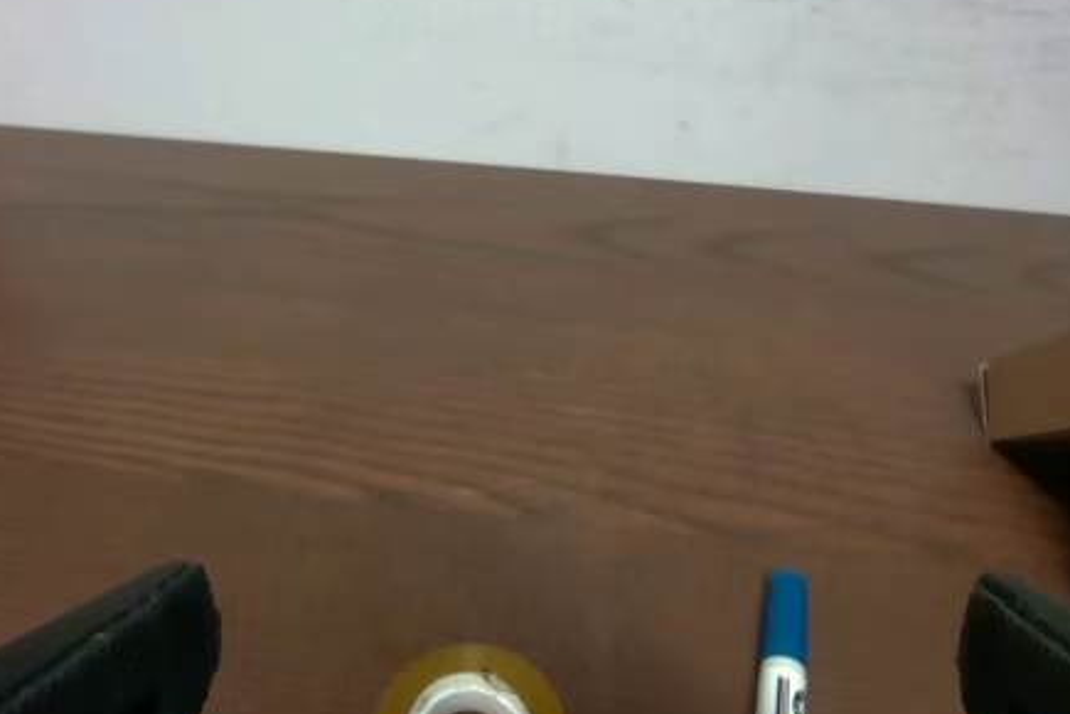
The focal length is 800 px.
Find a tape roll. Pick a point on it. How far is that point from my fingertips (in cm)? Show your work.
Where the fingertips would meet: at (574, 611), depth ≈ 9.5 cm
Tape roll: at (468, 675), depth ≈ 23.9 cm
Ahead = object depth - fingertip depth = 23.9 - 9.5 = 14.4 cm
Right of the fingertips ≈ -3.3 cm
Down from the fingertips ≈ 7.1 cm
Total distance = √(ahead² + right² + down²) = √(14.4² + (-3.3)² + 7.1²) = 16.4 cm
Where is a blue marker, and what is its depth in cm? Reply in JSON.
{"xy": [785, 611], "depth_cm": 27.1}
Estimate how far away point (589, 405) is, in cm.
38.0
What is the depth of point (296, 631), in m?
0.270
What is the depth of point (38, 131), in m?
0.630
